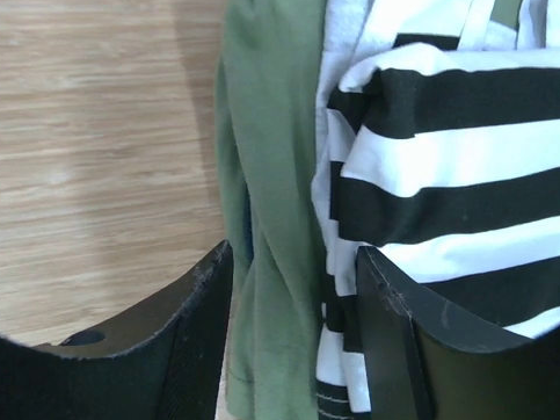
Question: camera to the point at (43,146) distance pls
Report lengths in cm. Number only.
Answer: 17.6

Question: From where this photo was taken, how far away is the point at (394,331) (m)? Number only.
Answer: 0.093

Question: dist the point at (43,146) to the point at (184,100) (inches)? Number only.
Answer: 2.2

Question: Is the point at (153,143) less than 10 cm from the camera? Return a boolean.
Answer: false

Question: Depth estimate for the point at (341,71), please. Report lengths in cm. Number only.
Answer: 14.8

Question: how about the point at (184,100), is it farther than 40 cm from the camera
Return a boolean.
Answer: false

